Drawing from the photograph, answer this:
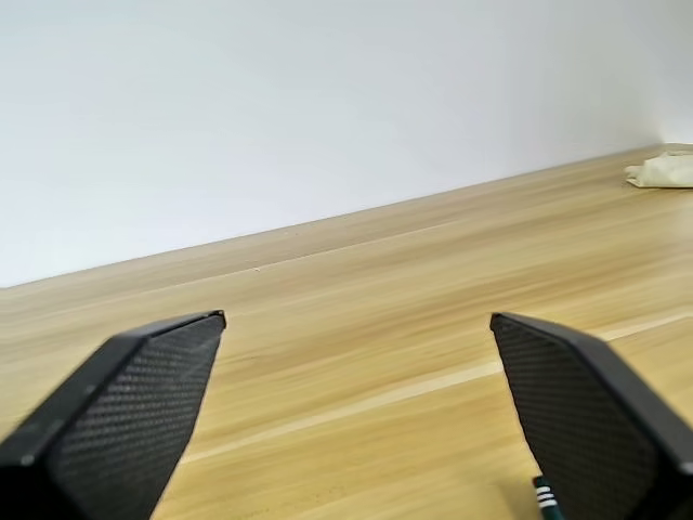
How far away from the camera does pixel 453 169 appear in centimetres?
65.8

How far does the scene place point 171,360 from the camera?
7.3cm

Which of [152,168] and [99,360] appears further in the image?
[152,168]

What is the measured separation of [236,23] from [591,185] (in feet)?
2.114

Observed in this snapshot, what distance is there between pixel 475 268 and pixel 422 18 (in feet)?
1.413

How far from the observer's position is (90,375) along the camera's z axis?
0.057m

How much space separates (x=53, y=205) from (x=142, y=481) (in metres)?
0.733

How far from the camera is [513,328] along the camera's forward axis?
0.085 meters

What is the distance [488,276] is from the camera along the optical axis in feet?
1.264

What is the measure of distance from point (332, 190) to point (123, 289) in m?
0.396

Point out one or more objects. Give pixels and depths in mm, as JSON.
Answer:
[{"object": "white wall", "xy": [326, 98], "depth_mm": 565}, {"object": "small cream cloth", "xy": [663, 171], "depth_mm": 505}]

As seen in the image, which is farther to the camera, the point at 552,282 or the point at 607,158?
the point at 607,158

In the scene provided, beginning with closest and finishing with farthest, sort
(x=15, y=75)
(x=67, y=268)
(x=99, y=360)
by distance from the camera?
1. (x=99, y=360)
2. (x=15, y=75)
3. (x=67, y=268)

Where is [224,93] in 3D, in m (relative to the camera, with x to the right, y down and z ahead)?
(-0.207, -0.310, 0.535)

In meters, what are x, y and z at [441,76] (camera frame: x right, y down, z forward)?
(0.157, -0.362, 0.574)

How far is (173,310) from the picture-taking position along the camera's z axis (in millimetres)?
433

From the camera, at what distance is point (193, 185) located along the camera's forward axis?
589 millimetres

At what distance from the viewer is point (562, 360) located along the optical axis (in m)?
0.065
